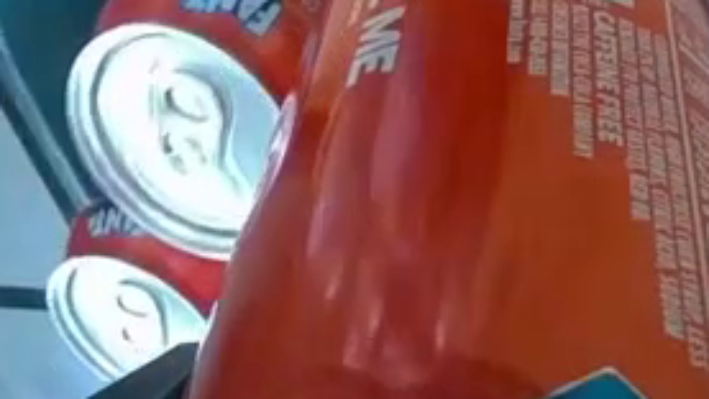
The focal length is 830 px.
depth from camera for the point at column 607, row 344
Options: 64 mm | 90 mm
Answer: 64 mm
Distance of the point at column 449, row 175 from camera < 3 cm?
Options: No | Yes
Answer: No
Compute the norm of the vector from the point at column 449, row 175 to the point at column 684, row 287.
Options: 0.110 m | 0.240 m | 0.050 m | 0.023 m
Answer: 0.023 m
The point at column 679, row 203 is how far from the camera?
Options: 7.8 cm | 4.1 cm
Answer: 7.8 cm
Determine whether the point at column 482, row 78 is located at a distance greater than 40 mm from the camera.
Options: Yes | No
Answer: Yes
